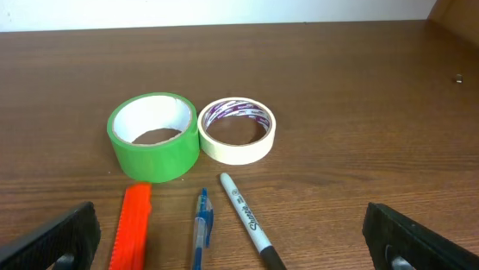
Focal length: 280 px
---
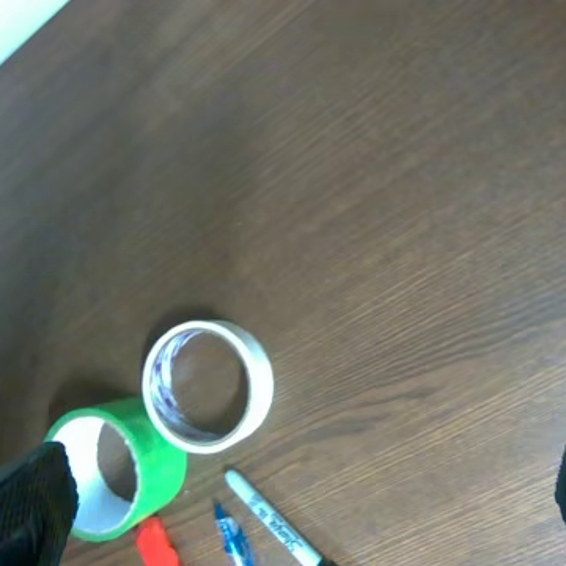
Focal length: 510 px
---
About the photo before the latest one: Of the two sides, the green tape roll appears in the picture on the left.
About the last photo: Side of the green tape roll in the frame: left.
